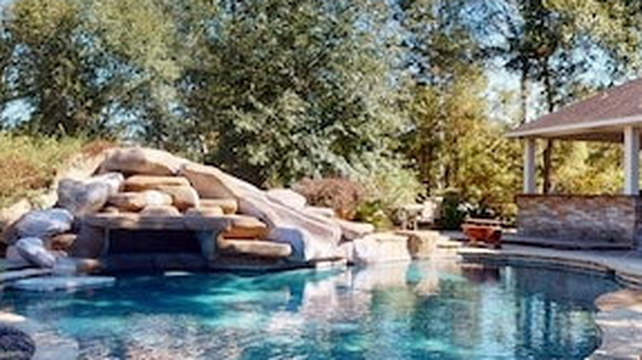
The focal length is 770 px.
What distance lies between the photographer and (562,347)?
8024 millimetres

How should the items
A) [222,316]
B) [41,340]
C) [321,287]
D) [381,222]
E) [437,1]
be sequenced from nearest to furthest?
[41,340] → [222,316] → [321,287] → [381,222] → [437,1]

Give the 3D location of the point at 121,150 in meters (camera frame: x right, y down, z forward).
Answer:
(-3.69, -0.54, 13.97)

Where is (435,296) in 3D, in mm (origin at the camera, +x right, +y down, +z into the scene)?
(1649, 1699, 11355)

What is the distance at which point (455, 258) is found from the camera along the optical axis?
16059 mm

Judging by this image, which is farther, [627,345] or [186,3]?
[186,3]

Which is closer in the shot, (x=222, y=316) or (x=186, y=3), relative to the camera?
(x=222, y=316)

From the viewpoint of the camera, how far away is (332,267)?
14.1 metres

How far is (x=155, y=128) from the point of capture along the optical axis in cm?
2637

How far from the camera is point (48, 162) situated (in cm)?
1463

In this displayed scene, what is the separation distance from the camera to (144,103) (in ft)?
85.8

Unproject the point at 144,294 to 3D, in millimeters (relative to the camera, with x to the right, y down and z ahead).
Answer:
(-2525, 1624, 10798)

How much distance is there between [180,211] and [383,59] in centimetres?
969

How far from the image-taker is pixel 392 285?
40.8ft

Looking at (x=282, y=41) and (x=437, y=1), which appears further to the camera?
(x=437, y=1)

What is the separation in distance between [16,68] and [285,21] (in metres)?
13.0

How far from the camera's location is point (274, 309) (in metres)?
10.0

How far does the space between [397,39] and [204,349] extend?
15772 millimetres

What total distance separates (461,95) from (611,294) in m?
13.4

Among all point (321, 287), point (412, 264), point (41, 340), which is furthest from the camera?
point (412, 264)

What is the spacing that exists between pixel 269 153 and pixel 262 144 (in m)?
0.29

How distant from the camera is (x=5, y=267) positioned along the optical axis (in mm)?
11479

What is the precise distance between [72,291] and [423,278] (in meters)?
5.90
